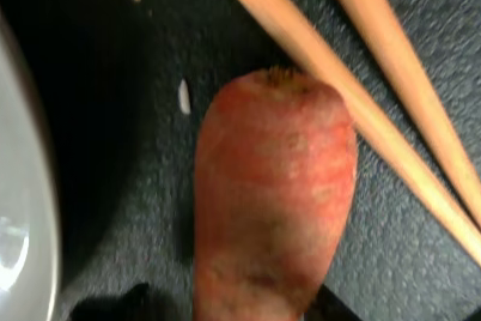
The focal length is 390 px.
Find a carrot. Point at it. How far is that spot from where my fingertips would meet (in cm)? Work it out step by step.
Where the fingertips would meet: pixel (228, 302), depth ≈ 9.5 cm
Carrot: pixel (274, 169), depth ≈ 6.3 cm
Forward = object depth − fingertip depth = 6.3 − 9.5 = -3.2 cm
Right of the fingertips ≈ 0.8 cm
Down from the fingertips ≈ -3.3 cm
Distance = √(forward² + right² + down²) = √((-3.2)² + 0.8² + (-3.3)²) = 4.7 cm
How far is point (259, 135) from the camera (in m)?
0.063
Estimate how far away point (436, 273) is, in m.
0.106
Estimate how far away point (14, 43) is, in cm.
8.2
